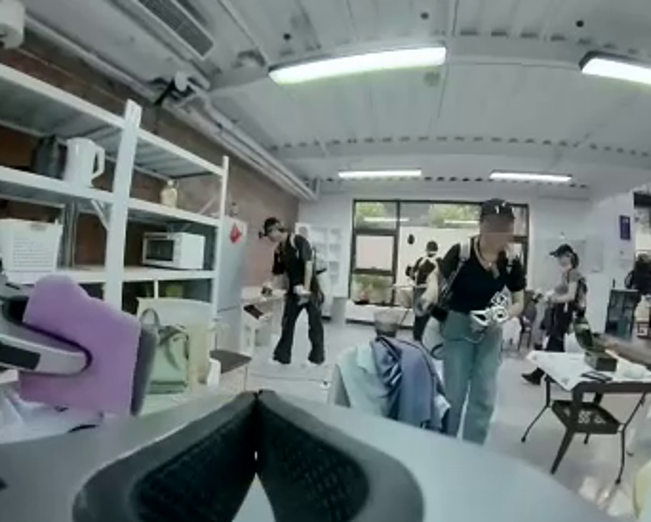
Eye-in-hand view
Quick one: depth of the spot at x=168, y=193 (meters)? Answer: 1.70
Calculate the distance from the spot at x=172, y=294 to the spot at x=162, y=246. (Unit: meters) Answer: 0.44
Compared with the spot at x=250, y=58, is the spot at x=172, y=294 farther from the camera? Answer: yes
What is the true 3D distance from the spot at x=168, y=193 to the spot at x=105, y=96 (meters)? Answer: 0.99
Find the distance between the spot at x=162, y=246 and the camera. (Unit: meters) Answer: 1.86
Is the spot at x=229, y=248 more remote from the camera than the spot at x=242, y=56? Answer: yes
